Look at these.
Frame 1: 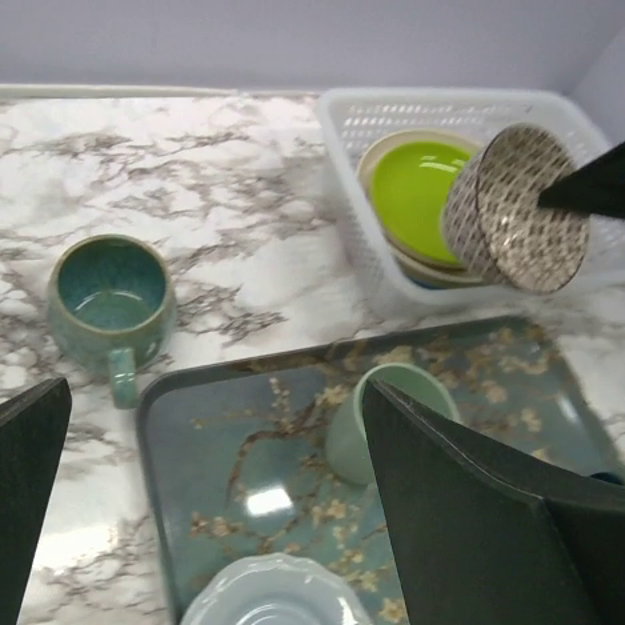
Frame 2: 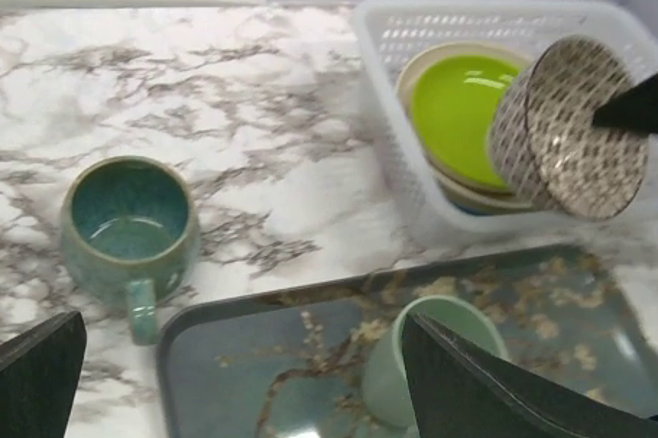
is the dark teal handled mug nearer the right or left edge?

Left

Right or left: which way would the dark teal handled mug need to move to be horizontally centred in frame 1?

Right

